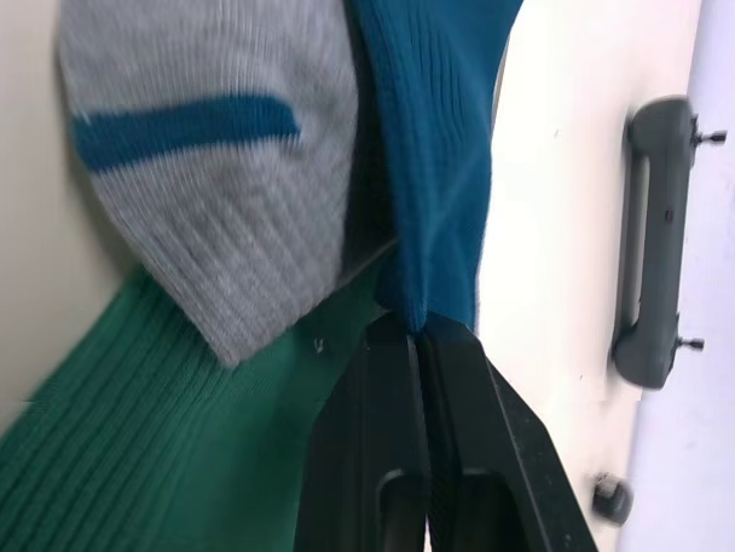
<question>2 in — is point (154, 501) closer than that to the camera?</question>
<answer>nope</answer>
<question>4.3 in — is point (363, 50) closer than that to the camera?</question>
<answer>yep</answer>
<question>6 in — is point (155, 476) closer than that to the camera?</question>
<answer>yep</answer>
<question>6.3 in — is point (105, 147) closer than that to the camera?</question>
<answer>yep</answer>
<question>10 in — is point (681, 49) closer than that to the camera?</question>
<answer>nope</answer>
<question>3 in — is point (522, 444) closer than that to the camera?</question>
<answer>yep</answer>
